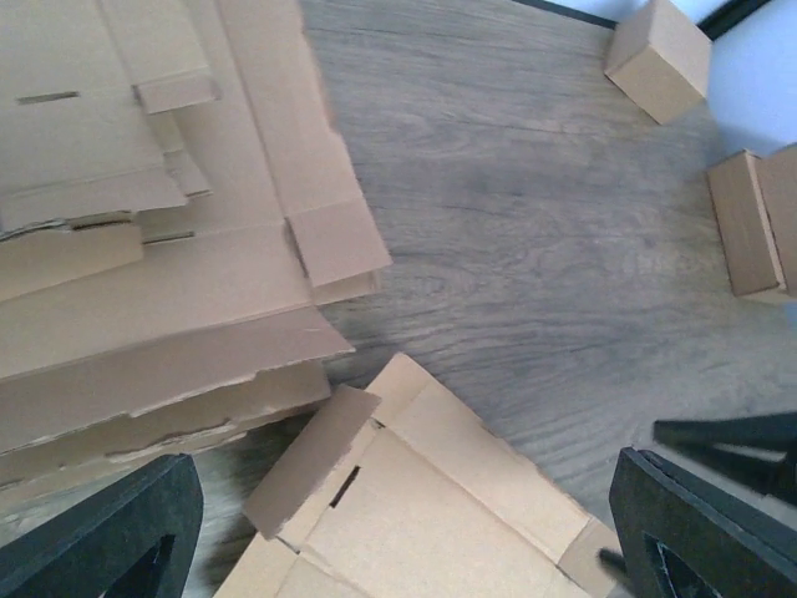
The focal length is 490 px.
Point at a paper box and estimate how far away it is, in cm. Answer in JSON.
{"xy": [756, 273], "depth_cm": 58.5}
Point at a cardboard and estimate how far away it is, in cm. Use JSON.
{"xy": [42, 258], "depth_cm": 23.3}
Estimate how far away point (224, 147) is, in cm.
32.9
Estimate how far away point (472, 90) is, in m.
0.481
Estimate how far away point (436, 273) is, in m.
0.400
